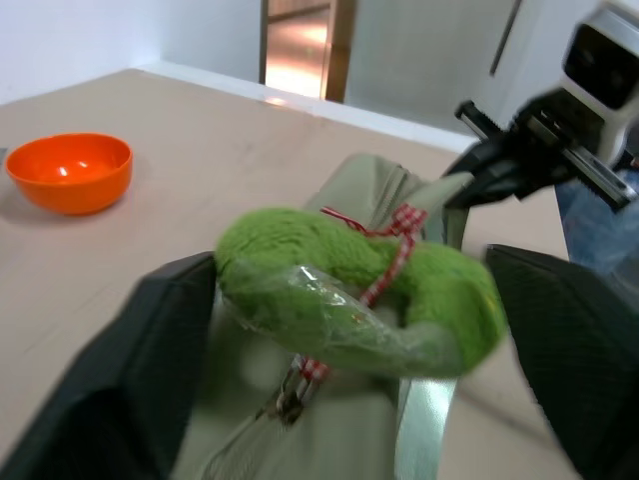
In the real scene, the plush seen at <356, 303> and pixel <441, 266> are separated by 3.0 centimetres, point to point.
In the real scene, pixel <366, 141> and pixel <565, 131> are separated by 42.9 centimetres, point to point.
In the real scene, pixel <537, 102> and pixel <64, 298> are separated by 36.3 centimetres, point to point.
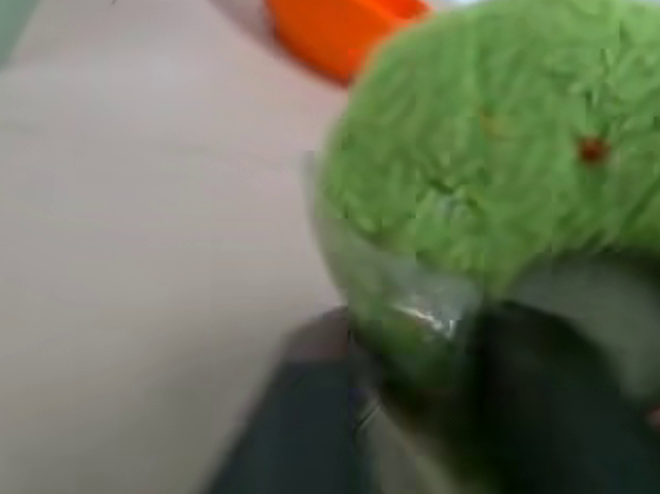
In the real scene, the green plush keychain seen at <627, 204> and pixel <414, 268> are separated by 2.5 centimetres, point to point.
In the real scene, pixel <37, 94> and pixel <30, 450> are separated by 15.1 centimetres, point to point.
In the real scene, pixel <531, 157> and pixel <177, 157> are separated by 22.7 centimetres, point to point.
